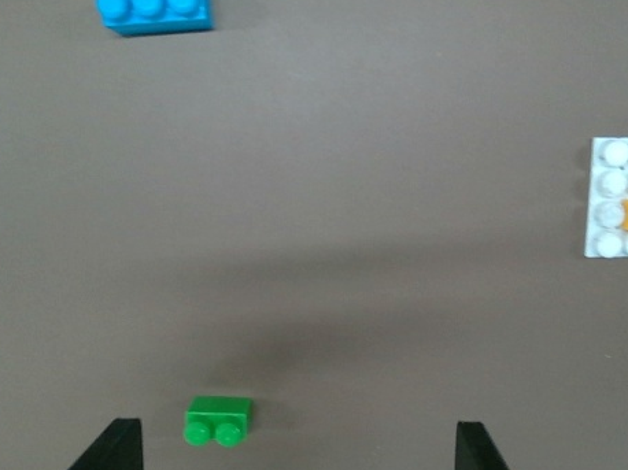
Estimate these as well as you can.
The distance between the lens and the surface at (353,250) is 22.2in.
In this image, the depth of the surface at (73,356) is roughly 23.1in.
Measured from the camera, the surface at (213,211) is 22.0in away.
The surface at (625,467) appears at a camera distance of 23.8in.
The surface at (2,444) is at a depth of 23.8in.
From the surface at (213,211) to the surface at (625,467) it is 22.0in.
